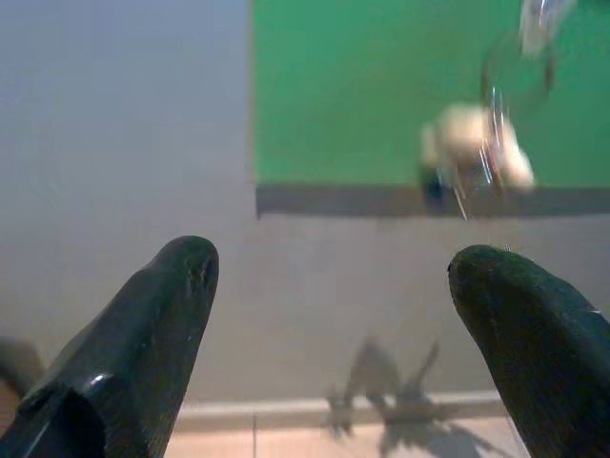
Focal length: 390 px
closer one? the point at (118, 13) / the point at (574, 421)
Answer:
point at (574, 421)
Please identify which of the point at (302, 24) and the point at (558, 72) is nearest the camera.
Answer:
point at (302, 24)
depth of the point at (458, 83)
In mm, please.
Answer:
315
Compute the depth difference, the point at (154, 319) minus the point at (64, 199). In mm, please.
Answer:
-306
